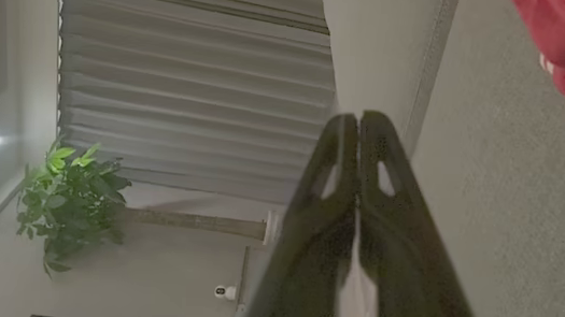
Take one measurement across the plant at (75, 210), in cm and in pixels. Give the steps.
Actual size ≈ 66.2 cm
Opposite edges: (47, 155), (92, 244)
Apparent size = √((92 - 47)² + (244 - 155)²) = 100 px
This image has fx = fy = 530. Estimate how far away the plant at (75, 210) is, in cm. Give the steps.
Distance = focal length · actual size / apparent size = 530 · 66.2 / 100 = 350.9 cm
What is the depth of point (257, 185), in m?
4.474
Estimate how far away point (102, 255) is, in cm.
340.3
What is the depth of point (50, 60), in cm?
381.5
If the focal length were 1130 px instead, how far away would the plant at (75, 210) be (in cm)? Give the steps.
Distance = focal length · actual size / apparent size = 1130 · 66.2 / 100 = 748.1 cm
